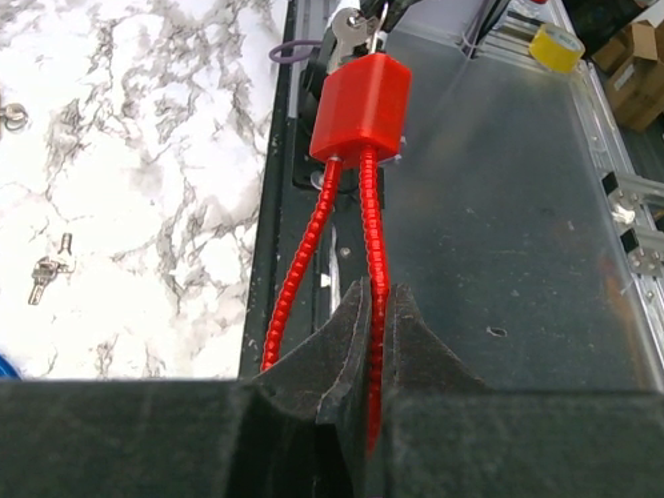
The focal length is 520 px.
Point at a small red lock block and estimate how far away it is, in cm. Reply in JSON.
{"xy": [364, 95], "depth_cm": 16.3}
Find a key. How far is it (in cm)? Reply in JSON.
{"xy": [44, 272], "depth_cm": 45.7}
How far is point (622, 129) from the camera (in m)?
2.578
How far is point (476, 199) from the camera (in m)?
0.712
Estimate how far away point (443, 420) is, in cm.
3.3
